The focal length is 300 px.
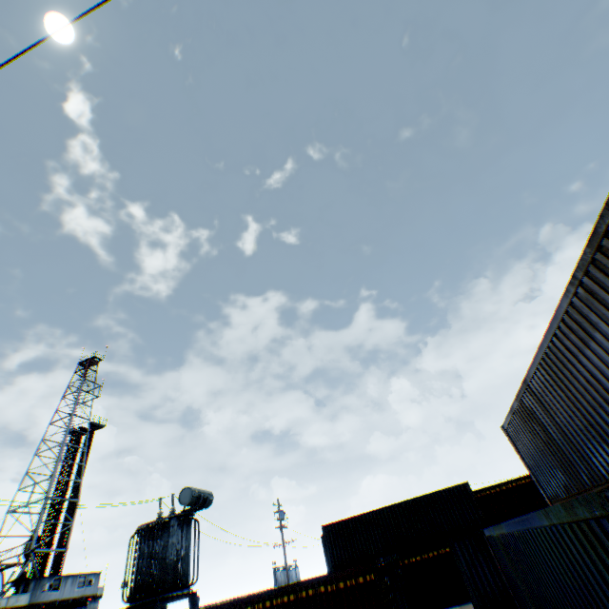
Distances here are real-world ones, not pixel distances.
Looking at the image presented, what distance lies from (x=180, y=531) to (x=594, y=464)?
15846 millimetres

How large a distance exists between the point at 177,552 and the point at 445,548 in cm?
1790

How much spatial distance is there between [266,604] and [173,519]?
564 centimetres

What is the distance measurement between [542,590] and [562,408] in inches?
153

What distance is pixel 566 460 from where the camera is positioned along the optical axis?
334 inches

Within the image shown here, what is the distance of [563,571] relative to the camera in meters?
4.32

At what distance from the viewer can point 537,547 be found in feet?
16.9

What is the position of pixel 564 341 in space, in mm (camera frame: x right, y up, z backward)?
(5522, -777, -6461)

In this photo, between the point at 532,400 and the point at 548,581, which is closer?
the point at 548,581

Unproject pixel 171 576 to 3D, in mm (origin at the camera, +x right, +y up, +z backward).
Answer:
(-5671, -11605, -13008)

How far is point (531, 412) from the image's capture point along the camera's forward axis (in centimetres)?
944

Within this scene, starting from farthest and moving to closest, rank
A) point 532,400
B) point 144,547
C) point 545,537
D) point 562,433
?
1. point 144,547
2. point 532,400
3. point 562,433
4. point 545,537

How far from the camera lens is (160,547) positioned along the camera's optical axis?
1383cm

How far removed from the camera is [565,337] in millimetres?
6402

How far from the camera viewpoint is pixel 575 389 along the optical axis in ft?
22.3

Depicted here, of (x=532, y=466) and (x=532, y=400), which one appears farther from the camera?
(x=532, y=466)

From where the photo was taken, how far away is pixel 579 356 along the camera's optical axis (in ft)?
20.3

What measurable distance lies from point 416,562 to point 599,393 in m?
21.9

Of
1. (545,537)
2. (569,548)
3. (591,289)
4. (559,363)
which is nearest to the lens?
(569,548)

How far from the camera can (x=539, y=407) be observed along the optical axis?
8.84 m

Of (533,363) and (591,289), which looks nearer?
(591,289)

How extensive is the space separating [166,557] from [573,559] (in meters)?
15.8

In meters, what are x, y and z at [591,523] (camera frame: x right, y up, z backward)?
(2.79, -2.13, -2.96)
